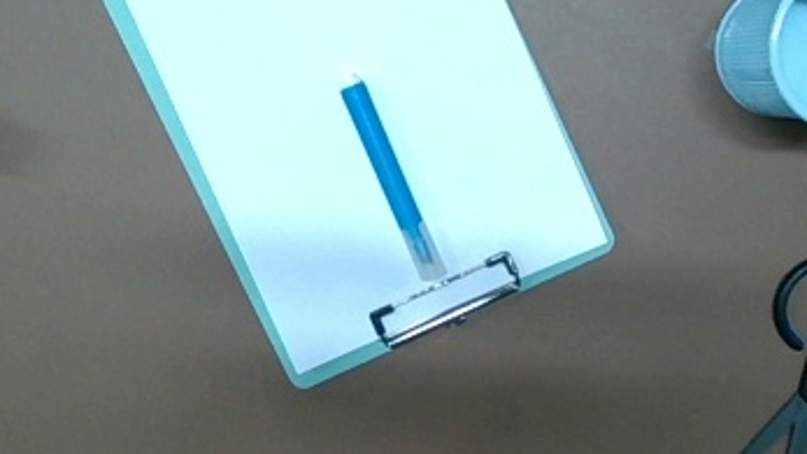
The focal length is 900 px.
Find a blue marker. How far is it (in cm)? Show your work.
Location: (359, 103)
Opposite edges: (351, 84), (435, 281)
Span in the image = √((435 − 351)² + (281 − 84)²) = 214 px
Actual span ≈ 13.1 cm
Distance from the camera = focal length × actual span / span in the image = 900 × 13.1 / 214 = 55.1 cm
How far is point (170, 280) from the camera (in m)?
0.571
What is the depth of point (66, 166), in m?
0.567
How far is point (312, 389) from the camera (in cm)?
57.3
